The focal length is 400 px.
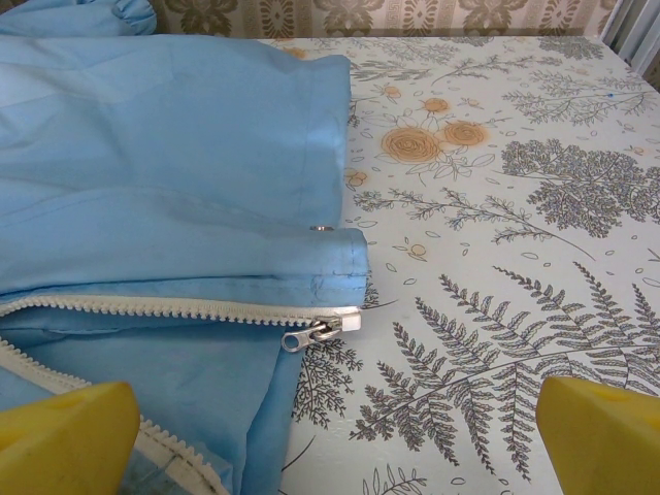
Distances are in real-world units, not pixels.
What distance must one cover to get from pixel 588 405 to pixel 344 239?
10.5 centimetres

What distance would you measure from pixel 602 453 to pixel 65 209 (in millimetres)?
208

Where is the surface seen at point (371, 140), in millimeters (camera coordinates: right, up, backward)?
(27, 73, -275)

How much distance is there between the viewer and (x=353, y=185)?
0.246 m

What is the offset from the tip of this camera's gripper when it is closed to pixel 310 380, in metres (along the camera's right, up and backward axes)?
(-0.010, -0.020, -0.075)

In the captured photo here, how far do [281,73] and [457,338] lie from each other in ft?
0.615

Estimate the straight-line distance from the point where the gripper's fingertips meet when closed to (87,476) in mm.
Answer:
52

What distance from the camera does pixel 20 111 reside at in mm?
241

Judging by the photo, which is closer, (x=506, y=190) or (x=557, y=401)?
(x=557, y=401)

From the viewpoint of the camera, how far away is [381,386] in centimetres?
16.7

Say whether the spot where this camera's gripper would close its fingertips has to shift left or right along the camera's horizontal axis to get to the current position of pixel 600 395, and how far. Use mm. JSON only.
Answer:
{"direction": "right", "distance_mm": 52}

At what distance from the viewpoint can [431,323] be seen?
18.6 cm

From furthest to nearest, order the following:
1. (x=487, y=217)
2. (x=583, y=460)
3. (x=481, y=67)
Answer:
(x=481, y=67) > (x=487, y=217) > (x=583, y=460)

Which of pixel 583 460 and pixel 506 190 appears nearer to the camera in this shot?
pixel 583 460

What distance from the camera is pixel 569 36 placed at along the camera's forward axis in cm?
41.5

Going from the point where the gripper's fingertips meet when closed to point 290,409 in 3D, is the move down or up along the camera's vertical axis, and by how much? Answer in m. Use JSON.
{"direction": "down", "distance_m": 0.029}

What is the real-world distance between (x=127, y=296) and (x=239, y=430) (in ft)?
0.229

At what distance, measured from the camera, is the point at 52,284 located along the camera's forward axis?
16.5cm

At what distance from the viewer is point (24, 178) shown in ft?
0.704

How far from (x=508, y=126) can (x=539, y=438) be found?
0.216 metres

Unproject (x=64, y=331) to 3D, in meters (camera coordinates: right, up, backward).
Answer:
(-0.115, -0.036, -0.171)

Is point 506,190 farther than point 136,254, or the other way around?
point 506,190

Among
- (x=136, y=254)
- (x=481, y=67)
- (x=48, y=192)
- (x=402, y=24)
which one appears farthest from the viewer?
(x=402, y=24)

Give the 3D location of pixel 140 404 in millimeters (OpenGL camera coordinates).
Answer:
(-75, -61, -155)

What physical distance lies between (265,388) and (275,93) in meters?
0.174

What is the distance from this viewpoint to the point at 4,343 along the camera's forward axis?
6.15 inches

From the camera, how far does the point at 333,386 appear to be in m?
0.167
